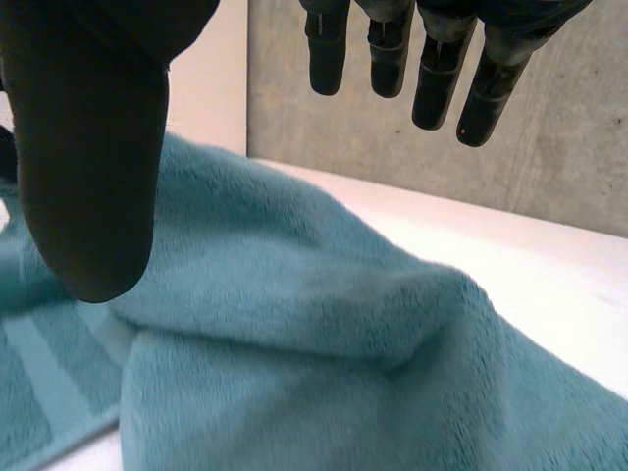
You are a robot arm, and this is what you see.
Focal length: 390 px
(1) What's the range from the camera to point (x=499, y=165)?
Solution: The estimated depth of point (x=499, y=165) from the camera is 60.6 centimeters.
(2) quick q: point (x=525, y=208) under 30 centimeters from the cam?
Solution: No
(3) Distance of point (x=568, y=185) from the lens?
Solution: In camera coordinates, point (x=568, y=185) has a depth of 56.0 centimeters.
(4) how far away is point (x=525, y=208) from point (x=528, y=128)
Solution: Going straight from point (x=528, y=128) to point (x=525, y=208) covers 12.2 centimeters.
